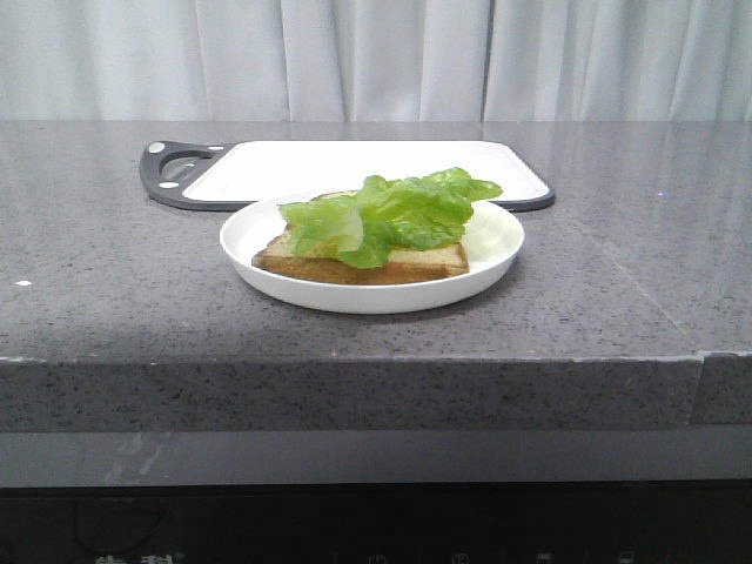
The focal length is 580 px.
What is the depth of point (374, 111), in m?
0.841
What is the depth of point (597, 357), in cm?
26.1
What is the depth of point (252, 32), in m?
0.797
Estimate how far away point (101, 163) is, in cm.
88.3
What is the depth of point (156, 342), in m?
0.271
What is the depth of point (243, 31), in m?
0.797
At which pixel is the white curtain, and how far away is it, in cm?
(353, 60), 83.2 cm
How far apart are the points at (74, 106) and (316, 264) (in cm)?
71.1
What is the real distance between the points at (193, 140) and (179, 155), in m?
0.294
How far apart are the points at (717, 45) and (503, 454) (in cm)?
76.8
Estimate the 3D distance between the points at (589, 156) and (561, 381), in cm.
67.7
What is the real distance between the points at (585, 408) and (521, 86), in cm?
66.8
